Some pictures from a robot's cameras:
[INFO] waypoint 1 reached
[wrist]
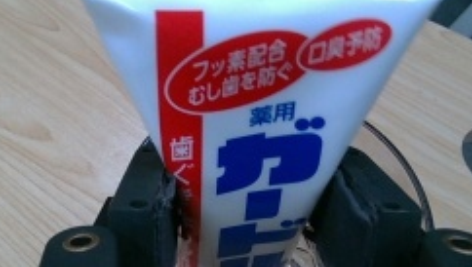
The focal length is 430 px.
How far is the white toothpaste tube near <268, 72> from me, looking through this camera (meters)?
Roughly 0.065 meters.

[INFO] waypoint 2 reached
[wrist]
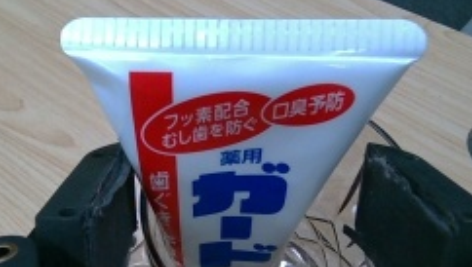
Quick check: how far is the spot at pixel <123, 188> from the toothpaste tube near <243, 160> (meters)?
Roughly 0.029 meters.

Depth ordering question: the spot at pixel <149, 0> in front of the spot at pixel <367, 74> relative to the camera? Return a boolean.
False

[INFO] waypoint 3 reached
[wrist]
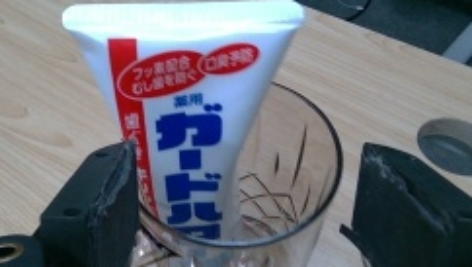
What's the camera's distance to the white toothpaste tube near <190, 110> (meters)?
Roughly 0.117 meters.

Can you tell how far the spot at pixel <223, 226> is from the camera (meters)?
Roughly 0.150 meters.

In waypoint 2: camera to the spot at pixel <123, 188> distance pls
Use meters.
Roughly 0.083 meters.

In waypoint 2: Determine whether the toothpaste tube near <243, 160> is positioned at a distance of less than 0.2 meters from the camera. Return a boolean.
True

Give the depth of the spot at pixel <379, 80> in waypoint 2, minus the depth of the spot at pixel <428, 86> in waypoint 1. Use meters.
-0.203 meters.

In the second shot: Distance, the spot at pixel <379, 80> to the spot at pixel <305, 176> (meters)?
Roughly 0.019 meters.

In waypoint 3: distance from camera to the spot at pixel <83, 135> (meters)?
Roughly 0.287 meters.

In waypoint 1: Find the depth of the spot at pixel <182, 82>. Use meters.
Roughly 0.065 meters.

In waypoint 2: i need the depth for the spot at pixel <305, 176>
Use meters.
Roughly 0.071 meters.

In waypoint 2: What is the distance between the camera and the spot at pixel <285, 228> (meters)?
Roughly 0.081 meters.

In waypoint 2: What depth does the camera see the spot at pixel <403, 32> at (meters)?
Roughly 0.069 meters.

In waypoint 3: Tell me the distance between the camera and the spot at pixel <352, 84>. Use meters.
Roughly 0.322 meters.

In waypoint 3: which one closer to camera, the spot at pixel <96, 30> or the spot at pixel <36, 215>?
The spot at pixel <96, 30>.

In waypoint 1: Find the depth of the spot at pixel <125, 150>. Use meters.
Roughly 0.230 meters.

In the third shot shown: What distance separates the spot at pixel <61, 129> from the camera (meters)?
Roughly 0.291 meters.

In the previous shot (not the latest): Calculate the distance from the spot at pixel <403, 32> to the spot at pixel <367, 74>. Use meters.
Roughly 0.008 meters.

